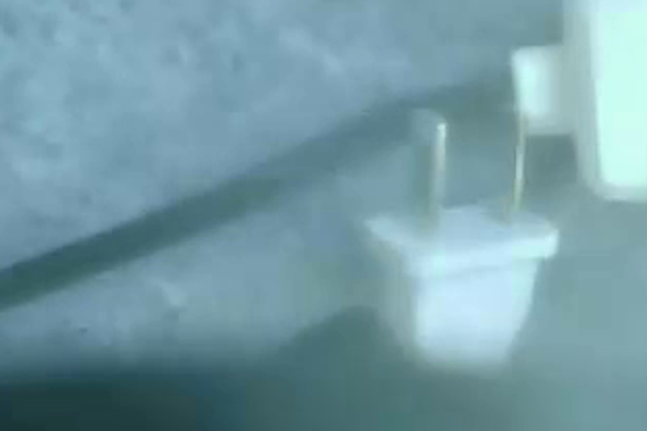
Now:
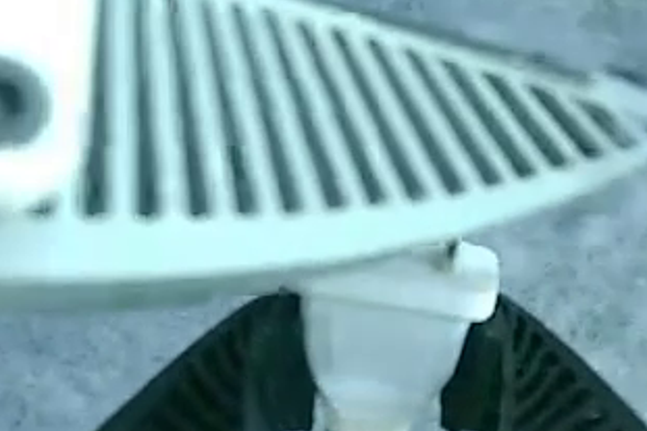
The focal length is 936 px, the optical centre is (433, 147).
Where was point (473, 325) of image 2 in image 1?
moved
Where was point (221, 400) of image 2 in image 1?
on the gripper
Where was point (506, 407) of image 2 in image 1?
on the gripper
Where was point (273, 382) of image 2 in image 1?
on the gripper
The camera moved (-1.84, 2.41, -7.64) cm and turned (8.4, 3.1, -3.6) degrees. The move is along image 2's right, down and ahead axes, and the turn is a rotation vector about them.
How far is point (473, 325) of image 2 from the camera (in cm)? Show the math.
Same point in image 1: it moved, so can't triangulate
Depth ≈ 11.4 cm
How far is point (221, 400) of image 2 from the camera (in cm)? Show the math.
Same point in image 1: it moves with the camera, so can't triangulate
Depth ≈ 10.2 cm
